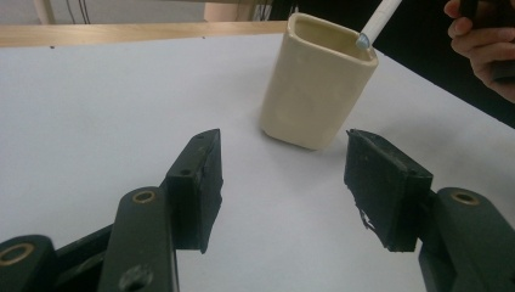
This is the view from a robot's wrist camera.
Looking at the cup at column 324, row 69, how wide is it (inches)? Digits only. 3.1
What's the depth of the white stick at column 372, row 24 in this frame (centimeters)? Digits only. 24.8
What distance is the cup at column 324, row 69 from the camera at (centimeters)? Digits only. 21.7
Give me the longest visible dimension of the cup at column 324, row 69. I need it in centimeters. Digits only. 12.5
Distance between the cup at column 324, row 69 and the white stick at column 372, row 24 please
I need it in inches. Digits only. 3.2
